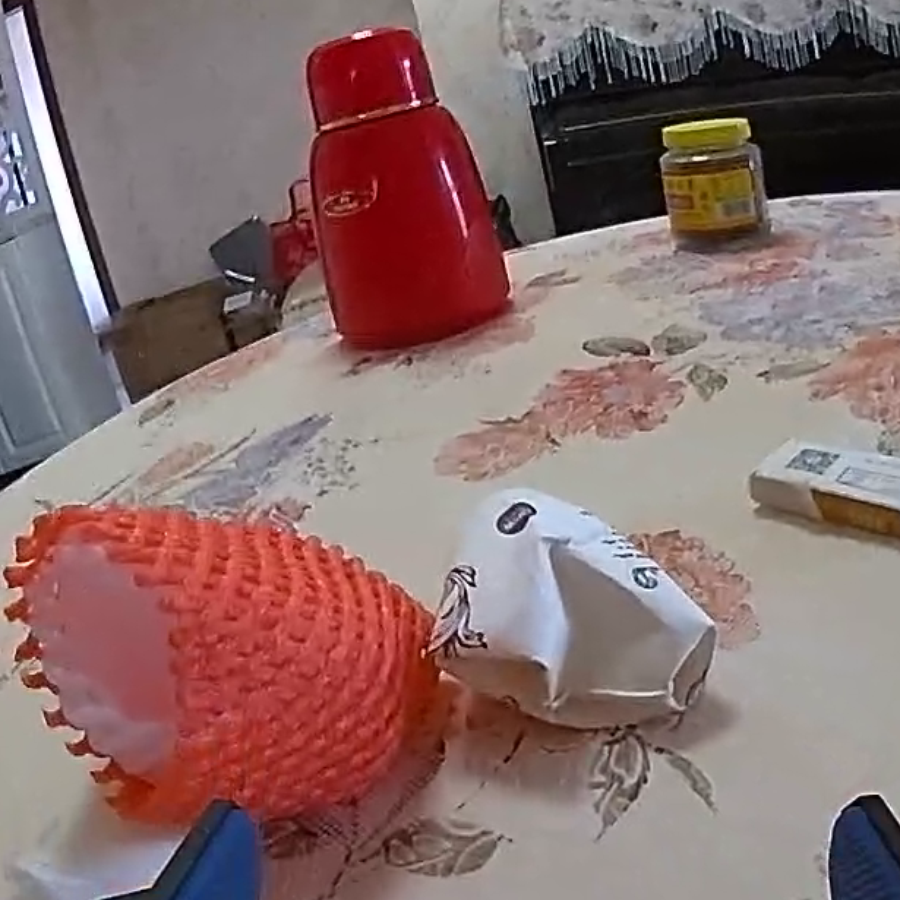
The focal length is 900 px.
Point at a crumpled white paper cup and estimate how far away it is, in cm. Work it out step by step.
Position in the image: (577, 630)
Endpoints: (454, 566), (704, 679)
Size in pixels = √((704 - 454)² + (679 - 566)²) = 274 px
Physical size ≈ 7.7 cm
Depth = focal length × physical size / size in pixels = 900 × 7.7 / 274 = 25.3 cm
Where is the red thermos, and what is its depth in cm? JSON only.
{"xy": [404, 183], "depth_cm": 58.5}
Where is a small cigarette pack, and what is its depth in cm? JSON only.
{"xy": [850, 486], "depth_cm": 31.1}
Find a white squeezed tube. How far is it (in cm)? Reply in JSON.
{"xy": [87, 864], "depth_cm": 20.0}
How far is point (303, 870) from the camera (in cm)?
22.4
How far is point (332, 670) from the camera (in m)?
0.21
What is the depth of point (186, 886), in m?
0.10
